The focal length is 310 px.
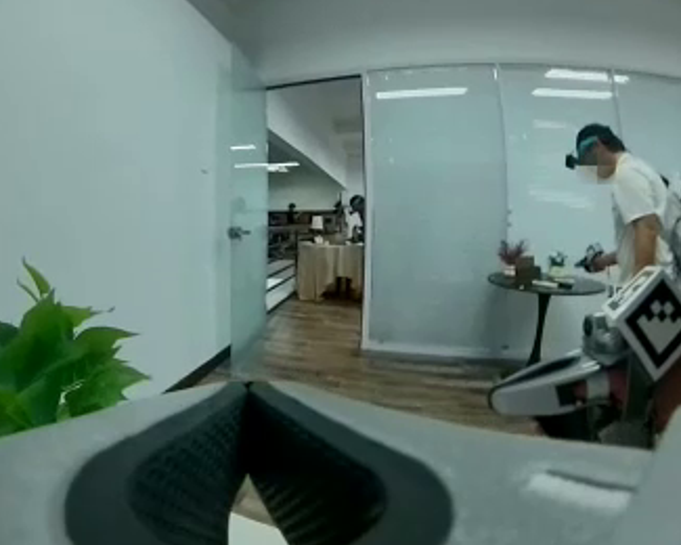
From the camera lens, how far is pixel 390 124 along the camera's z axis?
2.515 metres

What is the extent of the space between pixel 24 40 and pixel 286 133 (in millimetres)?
2916

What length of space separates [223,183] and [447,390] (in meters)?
2.118

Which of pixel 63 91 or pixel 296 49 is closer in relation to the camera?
pixel 63 91

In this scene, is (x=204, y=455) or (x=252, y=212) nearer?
(x=204, y=455)

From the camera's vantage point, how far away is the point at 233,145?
2.112 metres

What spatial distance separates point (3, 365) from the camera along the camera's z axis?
0.549 feet

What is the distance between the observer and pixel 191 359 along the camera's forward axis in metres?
1.855

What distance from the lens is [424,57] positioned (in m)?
2.351

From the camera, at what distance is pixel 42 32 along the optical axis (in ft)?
1.945

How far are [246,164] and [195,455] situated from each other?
250.3 cm

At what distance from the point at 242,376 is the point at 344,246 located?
2345 millimetres

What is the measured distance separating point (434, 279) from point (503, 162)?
1079mm

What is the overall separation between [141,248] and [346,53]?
7.721ft

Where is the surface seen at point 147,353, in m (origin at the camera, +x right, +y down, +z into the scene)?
(-0.968, 0.450, 1.426)

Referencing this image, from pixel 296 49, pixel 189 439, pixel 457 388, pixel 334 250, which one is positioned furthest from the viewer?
pixel 334 250

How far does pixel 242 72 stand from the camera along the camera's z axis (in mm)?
2153

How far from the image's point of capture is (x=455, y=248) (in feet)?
8.491

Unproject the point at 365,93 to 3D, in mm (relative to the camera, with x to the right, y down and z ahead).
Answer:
(276, -1499, 2494)

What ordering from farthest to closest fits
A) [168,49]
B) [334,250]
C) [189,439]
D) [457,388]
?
[334,250] > [457,388] > [168,49] > [189,439]

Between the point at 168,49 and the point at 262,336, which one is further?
the point at 262,336

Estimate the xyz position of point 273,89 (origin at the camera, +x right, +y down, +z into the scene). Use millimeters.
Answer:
(-555, -1716, 2622)

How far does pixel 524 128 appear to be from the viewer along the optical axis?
2.377m
